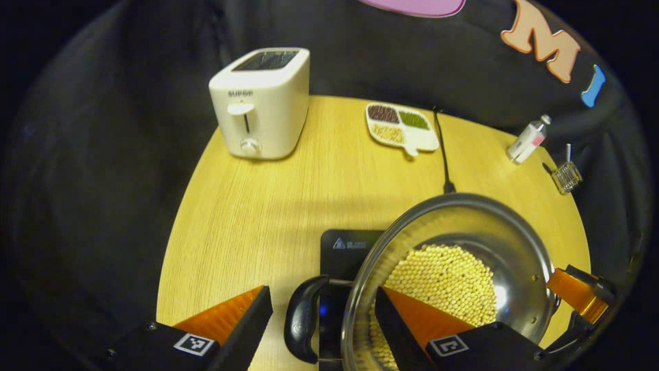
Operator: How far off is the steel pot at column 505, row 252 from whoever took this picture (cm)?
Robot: ~19.7 cm
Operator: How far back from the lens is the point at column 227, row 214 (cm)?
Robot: ~28.5 cm
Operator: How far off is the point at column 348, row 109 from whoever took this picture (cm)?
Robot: ~49.7 cm
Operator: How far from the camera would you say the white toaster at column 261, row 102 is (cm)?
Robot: ~25.9 cm
